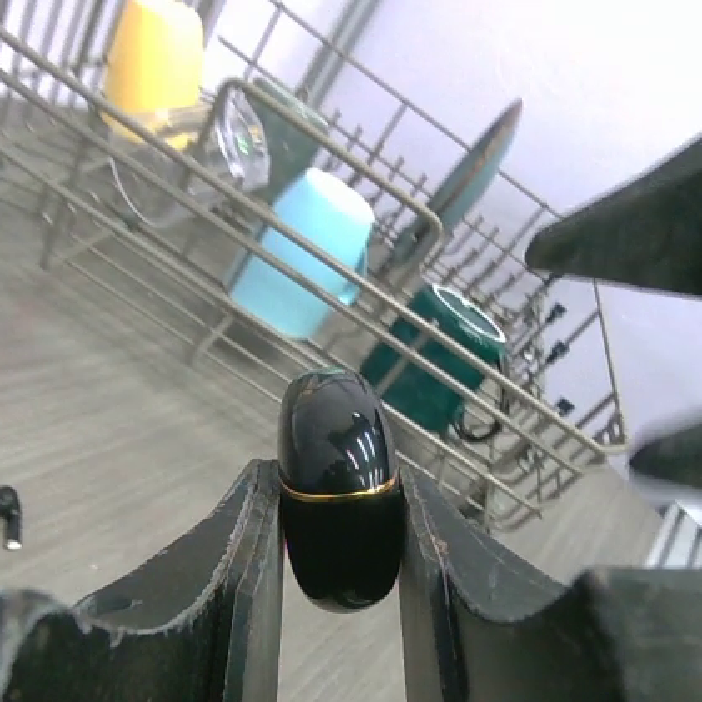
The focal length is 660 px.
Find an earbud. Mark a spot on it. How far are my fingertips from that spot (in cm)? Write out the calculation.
Where the fingertips would meet: at (341, 482), depth: about 14.9 cm
Earbud: at (342, 494), depth: about 12.1 cm
Ahead = object depth - fingertip depth = 12.1 - 14.9 = -2.8 cm
Right of the fingertips: about 0.1 cm
Down from the fingertips: about -0.1 cm
Total distance = sqrt(ahead^2 + right^2 + down^2) = sqrt((-2.8)^2 + 0.1^2 + (-0.1)^2) = 2.8 cm
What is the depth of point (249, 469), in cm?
14.1
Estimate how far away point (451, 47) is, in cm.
81.3
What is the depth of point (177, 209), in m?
0.477
